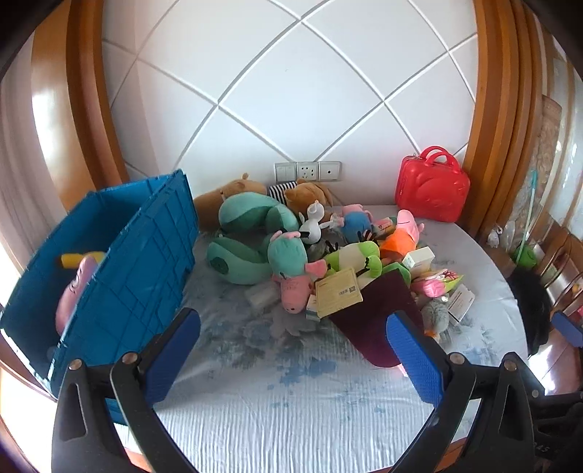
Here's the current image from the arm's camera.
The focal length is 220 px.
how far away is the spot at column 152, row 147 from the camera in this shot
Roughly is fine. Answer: 70 cm
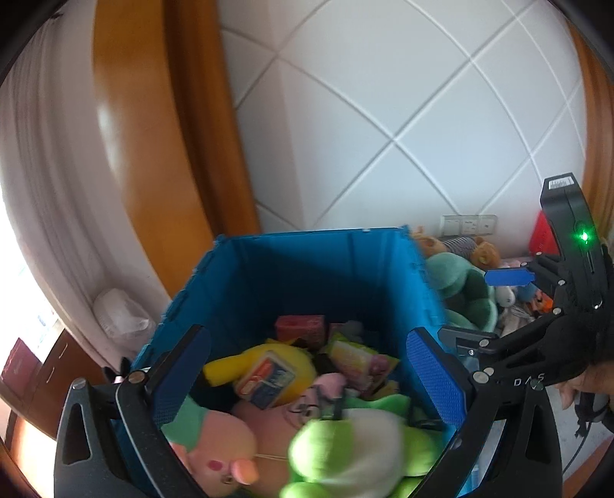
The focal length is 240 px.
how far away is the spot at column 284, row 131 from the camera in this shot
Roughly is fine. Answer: 60 cm
